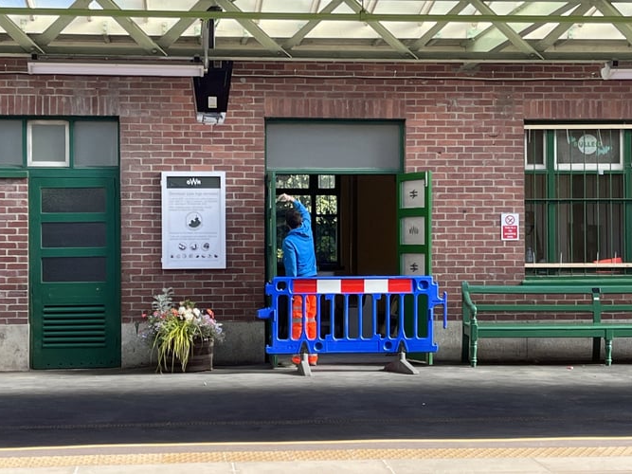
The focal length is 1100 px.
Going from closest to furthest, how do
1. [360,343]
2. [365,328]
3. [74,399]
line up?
1. [74,399]
2. [360,343]
3. [365,328]

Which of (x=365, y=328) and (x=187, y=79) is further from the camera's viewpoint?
(x=365, y=328)

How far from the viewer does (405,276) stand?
1312 cm

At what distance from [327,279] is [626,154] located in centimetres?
460

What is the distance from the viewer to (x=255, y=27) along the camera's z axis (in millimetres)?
12429

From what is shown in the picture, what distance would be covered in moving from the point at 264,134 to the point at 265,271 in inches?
68.2

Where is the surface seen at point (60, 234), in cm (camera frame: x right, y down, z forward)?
(-318, -3, 1369)

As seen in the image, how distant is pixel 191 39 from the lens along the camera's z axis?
13.6 m

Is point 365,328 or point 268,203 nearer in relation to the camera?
point 268,203

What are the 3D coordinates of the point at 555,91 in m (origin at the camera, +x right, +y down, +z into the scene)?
(3.10, -1.88, 14.26)

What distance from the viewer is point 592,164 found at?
14509 mm

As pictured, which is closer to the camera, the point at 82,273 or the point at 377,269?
the point at 82,273

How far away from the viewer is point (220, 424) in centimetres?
926

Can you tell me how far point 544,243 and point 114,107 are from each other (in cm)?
580

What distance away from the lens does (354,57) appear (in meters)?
13.4

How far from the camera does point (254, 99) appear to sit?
13804 millimetres

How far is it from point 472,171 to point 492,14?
315 centimetres

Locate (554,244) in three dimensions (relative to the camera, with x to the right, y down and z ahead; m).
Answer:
(3.13, 0.09, 14.46)

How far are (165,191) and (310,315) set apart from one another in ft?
7.94

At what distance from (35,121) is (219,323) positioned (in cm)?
338

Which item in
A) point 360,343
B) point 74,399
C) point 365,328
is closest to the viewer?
point 74,399

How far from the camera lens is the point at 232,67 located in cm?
1370

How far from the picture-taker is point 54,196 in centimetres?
1365
